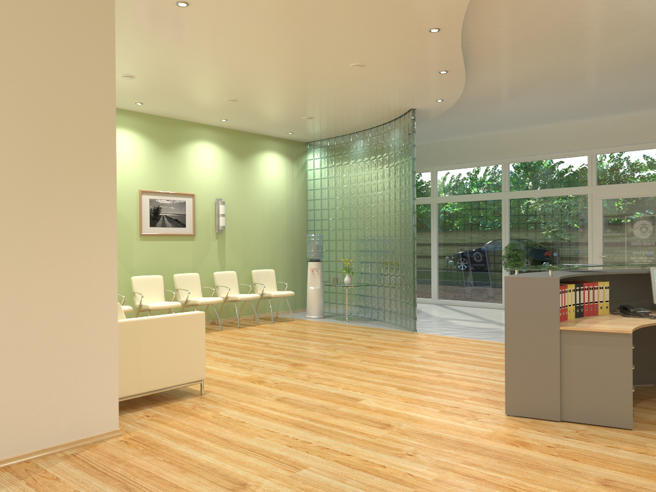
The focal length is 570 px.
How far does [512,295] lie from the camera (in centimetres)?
436

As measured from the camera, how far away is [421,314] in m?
10.7

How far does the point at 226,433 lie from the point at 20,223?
1953 mm

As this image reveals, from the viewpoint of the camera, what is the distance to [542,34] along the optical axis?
5.93 meters

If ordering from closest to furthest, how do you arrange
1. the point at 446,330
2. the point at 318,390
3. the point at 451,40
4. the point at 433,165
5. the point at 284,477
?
the point at 284,477
the point at 318,390
the point at 451,40
the point at 446,330
the point at 433,165

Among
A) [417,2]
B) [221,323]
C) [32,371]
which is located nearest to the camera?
[32,371]

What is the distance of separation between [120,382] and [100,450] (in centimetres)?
81

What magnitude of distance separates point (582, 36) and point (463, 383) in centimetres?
382

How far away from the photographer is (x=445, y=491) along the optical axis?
306 cm

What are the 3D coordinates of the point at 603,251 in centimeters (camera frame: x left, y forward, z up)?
(-490, 1012, -10)

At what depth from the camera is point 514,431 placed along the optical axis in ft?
13.2

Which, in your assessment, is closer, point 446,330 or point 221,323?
point 446,330

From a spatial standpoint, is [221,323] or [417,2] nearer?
[417,2]

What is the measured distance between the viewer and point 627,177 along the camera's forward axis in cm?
985

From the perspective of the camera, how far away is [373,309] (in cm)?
991

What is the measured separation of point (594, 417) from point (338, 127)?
22.3ft

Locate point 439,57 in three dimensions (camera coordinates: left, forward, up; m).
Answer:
(-1.22, 6.18, 2.05)

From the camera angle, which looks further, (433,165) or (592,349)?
(433,165)

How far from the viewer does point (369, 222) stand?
32.8 ft

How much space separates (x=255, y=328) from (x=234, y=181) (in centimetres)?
266

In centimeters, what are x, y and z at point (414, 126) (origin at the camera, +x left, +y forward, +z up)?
(-130, 852, 179)

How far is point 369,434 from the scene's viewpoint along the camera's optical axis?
398 cm

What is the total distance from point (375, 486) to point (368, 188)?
7296 millimetres
